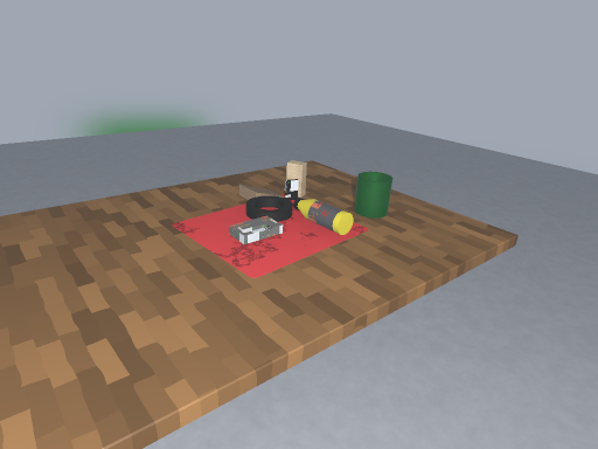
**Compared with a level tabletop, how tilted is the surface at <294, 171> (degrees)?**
89

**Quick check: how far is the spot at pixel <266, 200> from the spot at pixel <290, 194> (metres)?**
0.079

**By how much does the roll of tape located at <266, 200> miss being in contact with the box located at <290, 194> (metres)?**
0.038

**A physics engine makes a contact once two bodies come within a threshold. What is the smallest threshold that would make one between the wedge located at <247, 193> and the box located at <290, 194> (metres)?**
0.017

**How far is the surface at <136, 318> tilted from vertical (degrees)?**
90

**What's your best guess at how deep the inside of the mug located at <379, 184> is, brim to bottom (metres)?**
0.089

